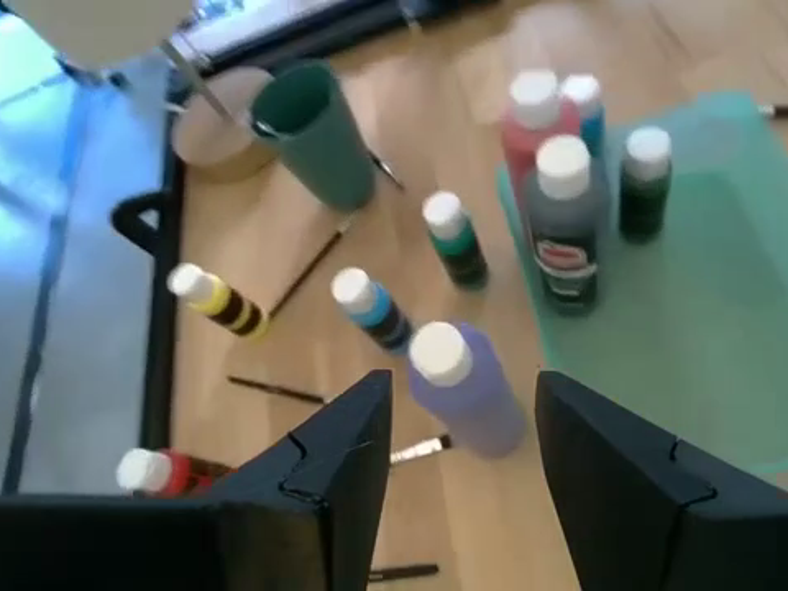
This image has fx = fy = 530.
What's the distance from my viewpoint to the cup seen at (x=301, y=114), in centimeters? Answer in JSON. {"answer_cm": 46.8}
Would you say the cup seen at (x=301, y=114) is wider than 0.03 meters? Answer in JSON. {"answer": true}
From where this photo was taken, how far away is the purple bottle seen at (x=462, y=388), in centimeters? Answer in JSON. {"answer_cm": 26.1}
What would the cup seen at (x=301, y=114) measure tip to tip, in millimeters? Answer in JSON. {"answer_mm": 133}
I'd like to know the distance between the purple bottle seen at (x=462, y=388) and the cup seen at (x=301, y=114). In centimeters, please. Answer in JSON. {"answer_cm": 31.8}
